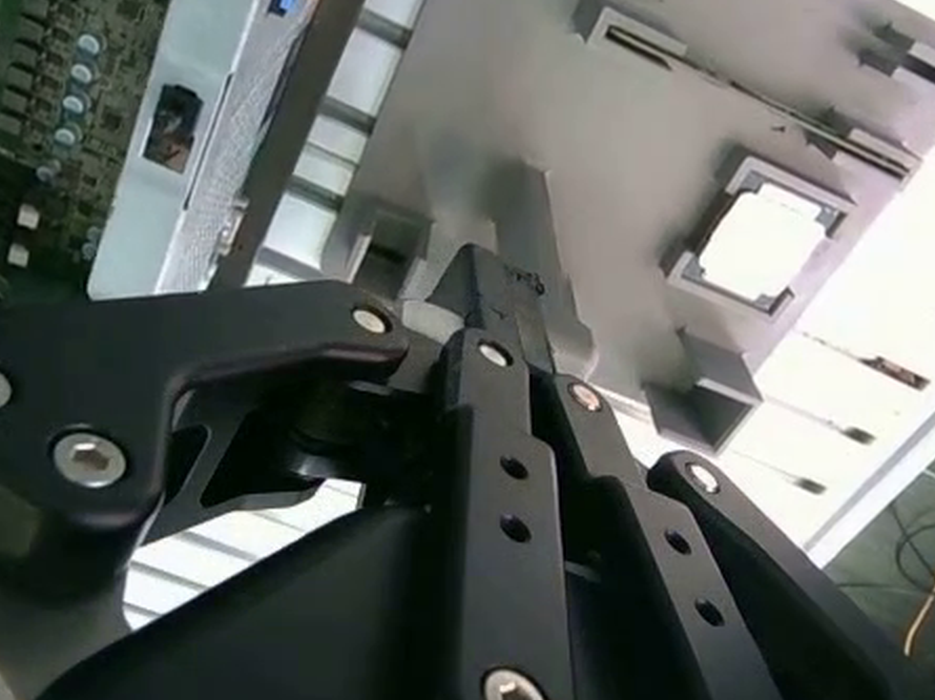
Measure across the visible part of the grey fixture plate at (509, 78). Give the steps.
Real span ≈ 21.5 cm
Edge pixels: (412, 36), (866, 225)
Apparent span = √((866 − 412)² + (225 − 36)²) = 492 px
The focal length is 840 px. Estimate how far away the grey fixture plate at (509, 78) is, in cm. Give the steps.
Depth = focal length × real span / apparent span = 840 × 21.5 / 492 = 36.7 cm
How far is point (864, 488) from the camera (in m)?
0.46
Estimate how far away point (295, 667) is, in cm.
6.8
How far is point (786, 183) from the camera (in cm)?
34.6
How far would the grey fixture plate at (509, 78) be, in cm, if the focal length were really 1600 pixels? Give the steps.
Depth = focal length × real span / apparent span = 1600 × 21.5 / 492 = 69.9 cm
